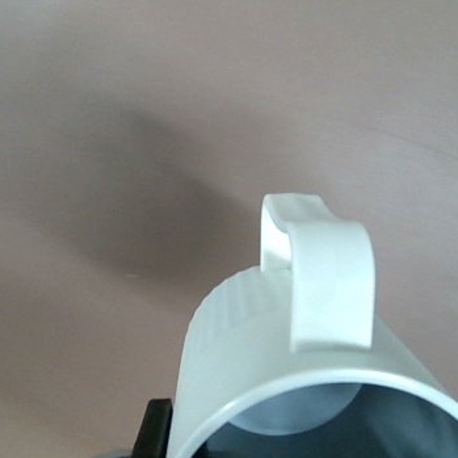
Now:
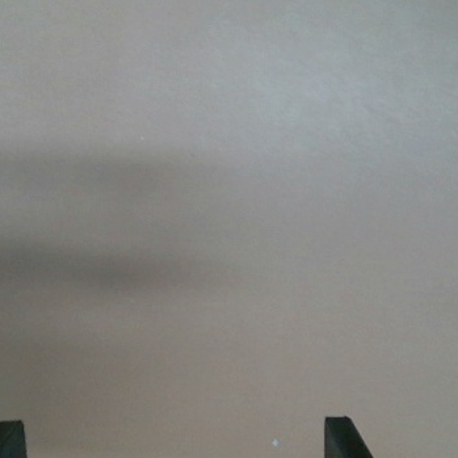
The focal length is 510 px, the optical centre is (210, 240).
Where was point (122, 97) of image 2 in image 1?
hidden
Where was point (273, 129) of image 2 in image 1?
out of view
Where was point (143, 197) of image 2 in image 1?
hidden
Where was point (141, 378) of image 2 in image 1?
out of view
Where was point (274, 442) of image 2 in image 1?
out of view
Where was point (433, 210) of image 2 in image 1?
out of view
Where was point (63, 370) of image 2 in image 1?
out of view
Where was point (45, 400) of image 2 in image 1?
out of view
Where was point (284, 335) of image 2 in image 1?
out of view
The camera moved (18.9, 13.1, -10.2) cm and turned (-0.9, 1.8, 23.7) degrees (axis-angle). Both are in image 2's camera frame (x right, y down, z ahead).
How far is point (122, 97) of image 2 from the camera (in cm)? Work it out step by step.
Match in image 1: hidden, so can't triangulate
Estimated depth: about 45.7 cm
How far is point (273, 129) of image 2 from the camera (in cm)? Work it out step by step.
Match in image 1: out of view, so can't triangulate
Estimated depth: about 46.0 cm
